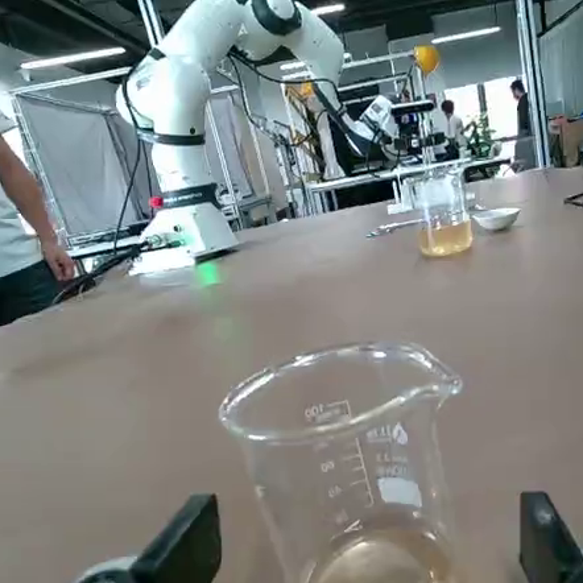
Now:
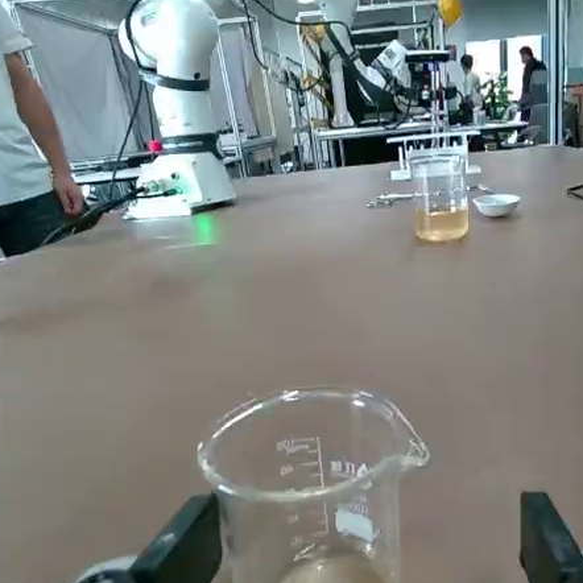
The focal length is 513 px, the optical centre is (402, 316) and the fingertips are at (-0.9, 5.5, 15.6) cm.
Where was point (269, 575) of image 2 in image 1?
[315, 547]
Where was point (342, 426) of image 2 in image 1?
[370, 385]
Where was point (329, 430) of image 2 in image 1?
[356, 392]
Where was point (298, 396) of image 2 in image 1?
[314, 359]
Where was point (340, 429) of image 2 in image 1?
[369, 388]
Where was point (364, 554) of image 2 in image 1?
[414, 520]
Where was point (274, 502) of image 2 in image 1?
[307, 437]
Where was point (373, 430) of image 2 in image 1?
[403, 379]
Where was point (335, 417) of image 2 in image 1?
[360, 377]
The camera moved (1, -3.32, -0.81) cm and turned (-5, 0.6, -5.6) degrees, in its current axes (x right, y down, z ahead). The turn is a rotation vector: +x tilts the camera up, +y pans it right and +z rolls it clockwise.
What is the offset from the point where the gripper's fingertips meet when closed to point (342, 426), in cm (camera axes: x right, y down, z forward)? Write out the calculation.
Match in image 1: (370, 385)
Lens distortion: small
With the camera's turn undone = (370, 385) rotated by (5, -0.6, 5.6) degrees = (361, 336)
Disparity in y = 336 - 426 = -90 px
Pixels from centre = 336 - 316 = 20 px
Depth = (focal length * move down - pixels from centre * move ahead) / disparity = (513 * (-3.32) - 20 * (-0.81)) / (-90) = (-1703.16 - (-16.2)) / (-90) = -1686.96 / (-90) = 18.7 cm
Right of the camera = (x - centre x) * depth / focal length = (342 - 402) * 18.7 / 513 = -2.2 cm
Down from the camera = (y - centre y) * depth / focal length = (426 - 316) * 18.7 / 513 = 4.0 cm
From the fingertips = (right, down, depth) - fingertips = (-2.2, 4.0, 18.7) - (-0.9, 5.5, 15.6) = (-1.3, -1.5, 3.1) cm
Between the fingers? no
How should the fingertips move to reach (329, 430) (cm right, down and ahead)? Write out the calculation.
Match in image 1: (356, 392)
Lens distortion: small
With the camera's turn undone = (356, 392) rotated by (5, -0.6, 5.6) degrees = (346, 342)
Disparity in y = 342 - 430 = -88 px
Pixels from centre = 342 - 316 = 26 px
Depth = (focal length * move down - pixels from centre * move ahead) / disparity = (513 * (-3.32) - 26 * (-0.81)) / (-88) = (-1703.16 - (-21.06)) / (-88) = -1682.1 / (-88) = 19.1 cm
Right of the camera = (x - centre x) * depth / focal length = (329 - 402) * 19.1 / 513 = -2.7 cm
Down from the camera = (y - centre y) * depth / focal length = (430 - 316) * 19.1 / 513 = 4.2 cm
From the fingertips = (right, down, depth) - fingertips = (-2.7, 4.2, 19.1) - (-0.9, 5.5, 15.6) = (-1.8, -1.3, 3.5) cm
Between the fingers? no
